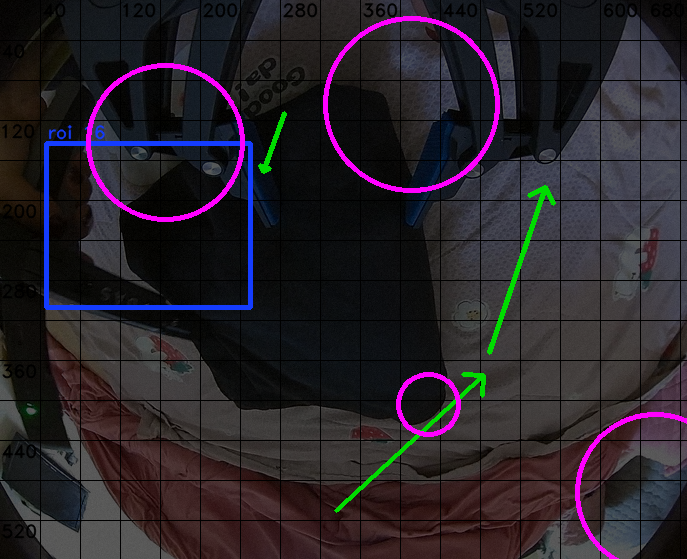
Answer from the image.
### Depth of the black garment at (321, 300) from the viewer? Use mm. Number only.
131

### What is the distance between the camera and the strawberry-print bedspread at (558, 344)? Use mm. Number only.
202

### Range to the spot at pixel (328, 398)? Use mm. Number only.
195

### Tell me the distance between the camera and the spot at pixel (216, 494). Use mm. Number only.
425

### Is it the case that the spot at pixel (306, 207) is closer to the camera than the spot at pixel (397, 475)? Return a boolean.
True

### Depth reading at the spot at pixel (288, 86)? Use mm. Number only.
117

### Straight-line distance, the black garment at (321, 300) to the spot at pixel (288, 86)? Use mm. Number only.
123

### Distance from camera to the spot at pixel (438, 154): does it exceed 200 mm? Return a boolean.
False

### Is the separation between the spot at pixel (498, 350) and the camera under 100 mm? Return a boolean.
False

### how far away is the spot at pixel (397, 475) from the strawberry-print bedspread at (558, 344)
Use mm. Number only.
346

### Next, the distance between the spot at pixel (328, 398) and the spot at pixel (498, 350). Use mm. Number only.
161

